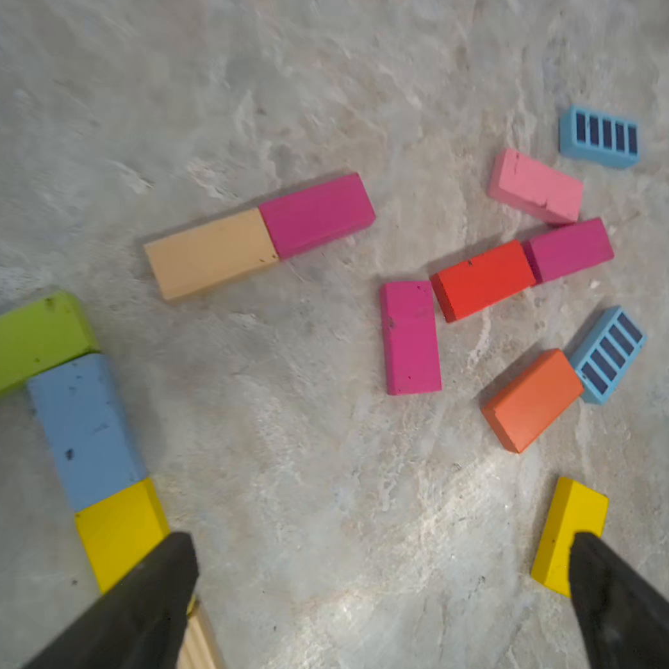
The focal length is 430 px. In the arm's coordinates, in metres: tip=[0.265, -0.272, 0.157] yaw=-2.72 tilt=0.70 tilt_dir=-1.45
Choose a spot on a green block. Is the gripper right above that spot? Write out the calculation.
Green block: at (4, 348)
Going straight down, the gripper lands at: (318, 459)
Offset right in the image ≈ -0.144 m
Offset up in the image ≈ 0.051 m
Image right, in the arm's axes = (cos(yaw), sin(yaw)) = (cos(-2.72), sin(-2.72)) = (-0.912, -0.409)
Image up, in the arm's axes = (-sin(yaw), cos(yaw)) = (0.409, -0.912)
Move = offset right × image right + offset up × image up = -0.144 × (-0.912, -0.409) + 0.051 × (0.409, -0.912) = (0.152, 0.012) m
New position = tip + move = (0.265, -0.272) + (0.152, 0.012) = (0.417, -0.260) m
Length of the move = √(0.152² + 0.012²) = 0.152 m
Lined up (within 0.02 m)? 0.152 ≥ 0.02, so no
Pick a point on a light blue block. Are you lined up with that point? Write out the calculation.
Light blue block: at (86, 433)
Going straight down, the gripper lands at: (318, 459)
Offset right in the image ≈ -0.107 m
Offset up in the image ≈ 0.016 m
Image right, in the arm's axes = (cos(yaw), sin(yaw)) = (cos(-2.72), sin(-2.72)) = (-0.912, -0.409)
Image up, in the arm's axes = (-sin(yaw), cos(yaw)) = (0.409, -0.912)
Move = offset right × image right + offset up × image up = -0.107 × (-0.912, -0.409) + 0.016 × (0.409, -0.912) = (0.104, 0.029) m
New position = tip + move = (0.265, -0.272) + (0.104, 0.029) = (0.369, -0.243) m
Length of the move = √(0.104² + 0.029²) = 0.108 m
Lined up (within 0.02 m)? 0.108 ≥ 0.02, so no
